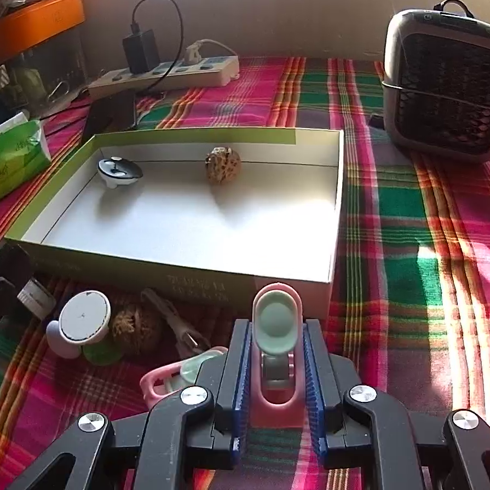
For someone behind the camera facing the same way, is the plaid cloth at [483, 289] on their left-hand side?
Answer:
No.
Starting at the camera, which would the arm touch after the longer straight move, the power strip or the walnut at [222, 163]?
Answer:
The power strip.
